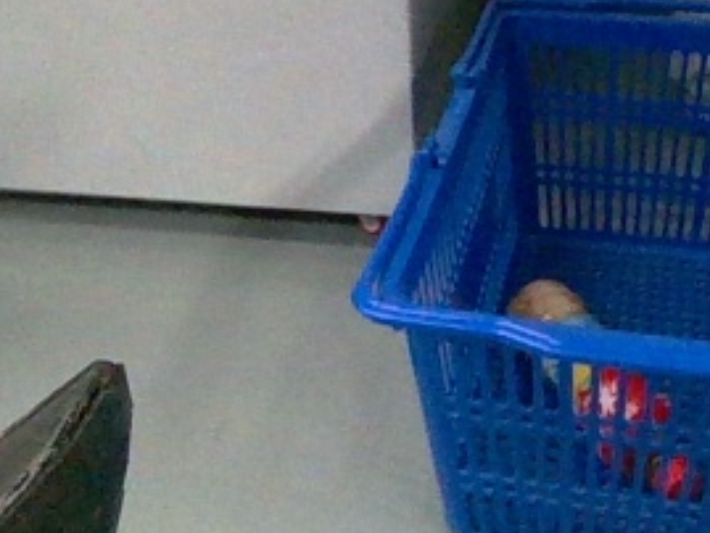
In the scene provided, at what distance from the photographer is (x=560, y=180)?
37.65 inches

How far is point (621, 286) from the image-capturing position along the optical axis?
933mm

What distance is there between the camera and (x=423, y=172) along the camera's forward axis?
2.274 feet

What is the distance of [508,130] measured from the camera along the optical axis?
88.5 centimetres

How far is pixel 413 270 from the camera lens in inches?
25.26

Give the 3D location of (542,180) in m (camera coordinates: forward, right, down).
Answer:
(0.960, 0.174, -0.080)

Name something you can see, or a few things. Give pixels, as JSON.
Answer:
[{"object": "red label", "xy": [629, 397]}, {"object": "blue mesh basket", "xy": [677, 357]}]

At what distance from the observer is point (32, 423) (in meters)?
0.092

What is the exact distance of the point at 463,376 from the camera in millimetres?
654

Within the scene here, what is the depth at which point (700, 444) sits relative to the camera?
0.635 meters

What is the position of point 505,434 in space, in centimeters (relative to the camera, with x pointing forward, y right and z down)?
(67.8, 9.7, 10.6)
